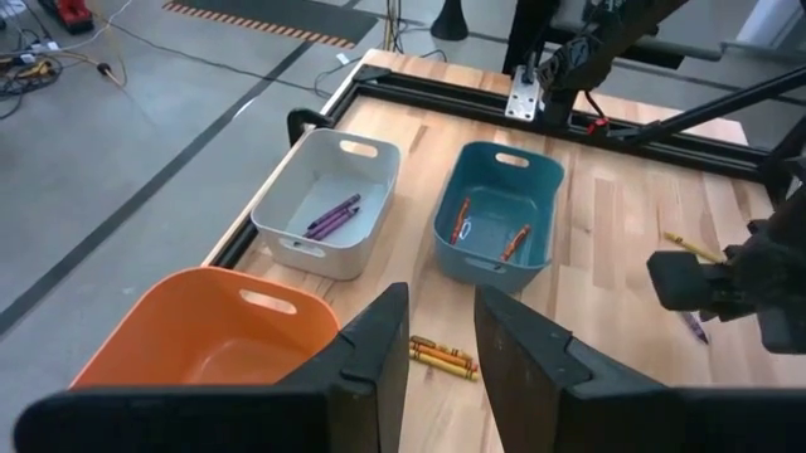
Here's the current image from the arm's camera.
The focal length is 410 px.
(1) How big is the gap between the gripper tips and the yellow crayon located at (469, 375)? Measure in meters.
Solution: 0.36m.
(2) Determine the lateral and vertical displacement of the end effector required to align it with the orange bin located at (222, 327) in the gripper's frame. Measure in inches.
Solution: Left: 8in and down: 8in.
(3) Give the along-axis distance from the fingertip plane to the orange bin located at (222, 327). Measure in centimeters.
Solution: 27cm.
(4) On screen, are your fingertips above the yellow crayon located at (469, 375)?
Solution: Yes.
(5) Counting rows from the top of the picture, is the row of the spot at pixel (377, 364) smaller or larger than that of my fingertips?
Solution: Larger.
